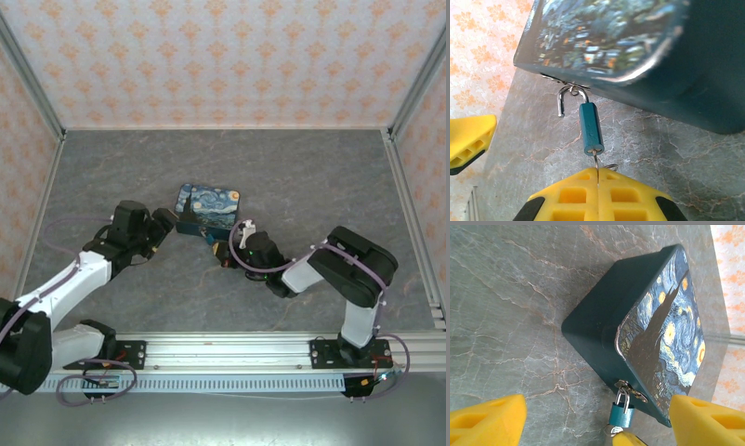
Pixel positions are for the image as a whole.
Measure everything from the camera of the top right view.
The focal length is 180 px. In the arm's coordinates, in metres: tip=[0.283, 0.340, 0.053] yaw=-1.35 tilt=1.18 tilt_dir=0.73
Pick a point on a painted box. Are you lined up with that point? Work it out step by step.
Painted box: pixel (634, 41)
Going straight down, the gripper lands at: (643, 181)
Gap right in the image ≈ 0.057 m (measured parallel to the ground, though from here the point appears left of the landing spot)
Gap up in the image ≈ 0.022 m
Image right, in the arm's axes = (cos(yaw), sin(yaw)) = (cos(-1.35), sin(-1.35)) = (0.219, -0.976)
Image up, in the arm's axes = (-sin(yaw), cos(yaw)) = (0.976, 0.219)
Move = gap right · image right + gap up · image up = 0.057 · (0.219, -0.976) + 0.022 · (0.976, 0.219) = (0.034, -0.051) m
Goal = tip + move = (0.283, 0.340) + (0.034, -0.051) = (0.317, 0.289) m
Length of the move = √(0.034² + (-0.051)²) = 0.061 m
Lined up (within 0.02 m)? 0.061 ≥ 0.02, so no
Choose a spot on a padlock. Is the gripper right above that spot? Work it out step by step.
Padlock: pixel (591, 129)
Going straight down, the gripper lands at: (643, 181)
Gap right in the image ≈ 0.006 m (measured parallel to the ground, though from here the point appears left of the landing spot)
Gap up in the image ≈ 0.021 m
Image right, in the arm's axes = (cos(yaw), sin(yaw)) = (cos(-1.35), sin(-1.35)) = (0.219, -0.976)
Image up, in the arm's axes = (-sin(yaw), cos(yaw)) = (0.976, 0.219)
Move = gap right · image right + gap up · image up = 0.006 · (0.219, -0.976) + 0.021 · (0.976, 0.219) = (0.022, -0.001) m
Goal = tip + move = (0.283, 0.340) + (0.022, -0.001) = (0.305, 0.339) m
Length of the move = √(0.022² + (-0.001)²) = 0.022 m
Lined up (within 0.02 m)? 0.022 ≥ 0.02, so no
